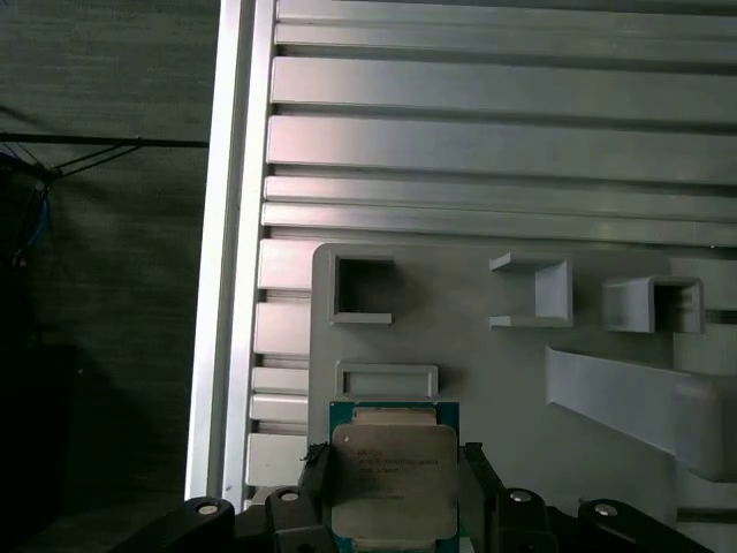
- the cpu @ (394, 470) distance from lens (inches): 6.0
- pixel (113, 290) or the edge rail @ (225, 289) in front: edge rail @ (225, 289)
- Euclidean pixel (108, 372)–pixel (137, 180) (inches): 19.0
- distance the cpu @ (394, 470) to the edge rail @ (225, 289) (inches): 6.8
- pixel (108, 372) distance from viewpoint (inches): 43.4
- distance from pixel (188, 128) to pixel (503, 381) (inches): 44.7
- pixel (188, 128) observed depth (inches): 45.8
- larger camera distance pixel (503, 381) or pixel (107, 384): pixel (107, 384)
